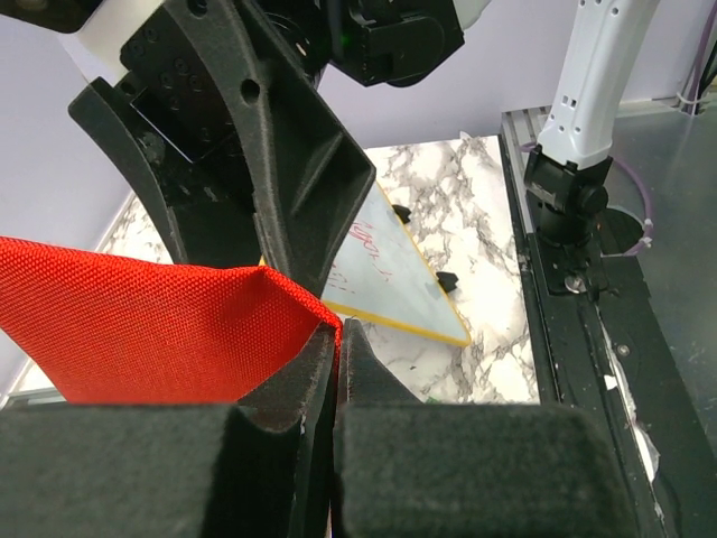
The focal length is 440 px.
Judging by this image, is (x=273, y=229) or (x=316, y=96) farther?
(x=316, y=96)

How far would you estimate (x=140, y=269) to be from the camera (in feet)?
0.416

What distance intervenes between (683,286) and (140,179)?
0.592 metres

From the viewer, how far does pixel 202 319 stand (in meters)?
0.138

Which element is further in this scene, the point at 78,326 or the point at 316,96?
the point at 316,96

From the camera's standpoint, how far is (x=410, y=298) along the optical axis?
1.574 feet

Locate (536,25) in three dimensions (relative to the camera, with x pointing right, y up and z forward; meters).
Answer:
(0.276, 0.395, 0.689)

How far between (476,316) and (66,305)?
483 millimetres

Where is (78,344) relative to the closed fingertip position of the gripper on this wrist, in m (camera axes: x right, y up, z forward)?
(-0.091, -0.005, 0.001)

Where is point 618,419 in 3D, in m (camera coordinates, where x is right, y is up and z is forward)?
(0.264, -0.150, 0.448)

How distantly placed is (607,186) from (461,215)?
0.222 metres

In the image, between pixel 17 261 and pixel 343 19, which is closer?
pixel 17 261

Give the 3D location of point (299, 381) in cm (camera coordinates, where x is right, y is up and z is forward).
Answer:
(-1.3, -2.3, 9.2)

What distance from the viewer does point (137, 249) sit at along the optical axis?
774 mm

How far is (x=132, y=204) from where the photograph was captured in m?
0.865

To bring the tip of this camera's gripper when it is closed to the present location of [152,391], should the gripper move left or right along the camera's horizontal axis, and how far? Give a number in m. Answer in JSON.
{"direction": "left", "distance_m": 0.075}

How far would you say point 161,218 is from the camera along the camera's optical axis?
0.184m

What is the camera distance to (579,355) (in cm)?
49.8

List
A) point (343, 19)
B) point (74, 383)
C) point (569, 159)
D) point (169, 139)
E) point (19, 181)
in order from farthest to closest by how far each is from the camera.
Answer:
1. point (19, 181)
2. point (569, 159)
3. point (343, 19)
4. point (169, 139)
5. point (74, 383)

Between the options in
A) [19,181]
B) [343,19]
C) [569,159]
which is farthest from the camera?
[19,181]

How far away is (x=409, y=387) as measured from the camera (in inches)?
20.19

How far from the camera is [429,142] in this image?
80.5 cm

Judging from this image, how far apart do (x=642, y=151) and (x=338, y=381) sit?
30.14 inches

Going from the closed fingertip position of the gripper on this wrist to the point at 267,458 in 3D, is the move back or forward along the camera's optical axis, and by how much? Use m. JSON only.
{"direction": "back", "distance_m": 0.104}

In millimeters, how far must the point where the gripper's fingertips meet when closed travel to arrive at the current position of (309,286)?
20

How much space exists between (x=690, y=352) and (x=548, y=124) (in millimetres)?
293

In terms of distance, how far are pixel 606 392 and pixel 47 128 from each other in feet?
2.977
